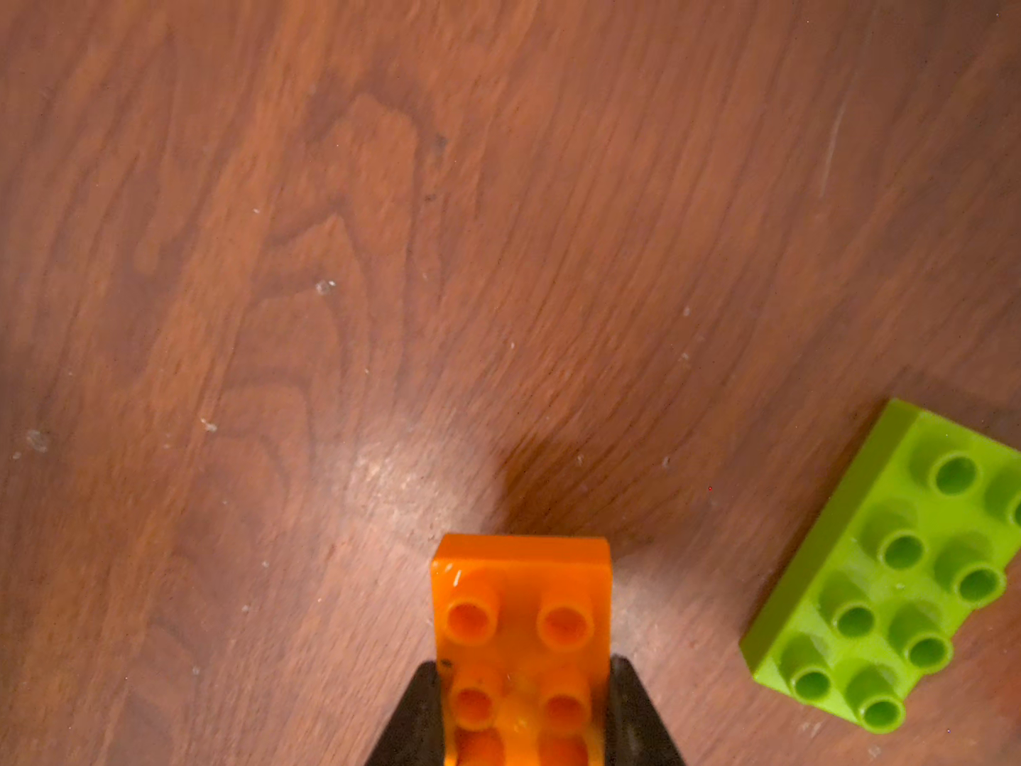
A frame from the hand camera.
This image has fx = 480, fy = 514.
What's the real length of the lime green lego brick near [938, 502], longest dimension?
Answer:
I'd say 60 mm.
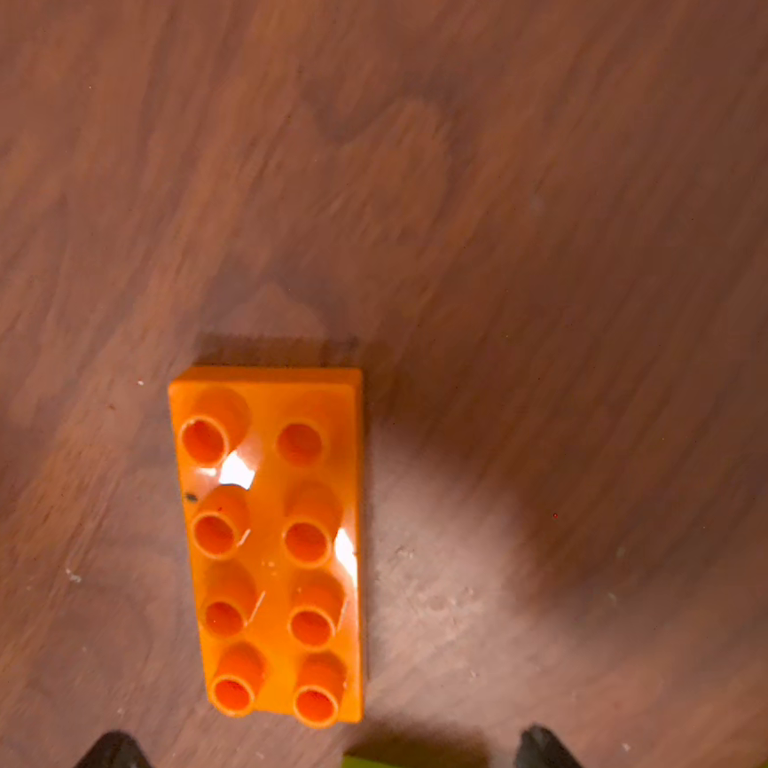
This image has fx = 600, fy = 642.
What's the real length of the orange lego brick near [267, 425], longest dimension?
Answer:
I'd say 63 mm.
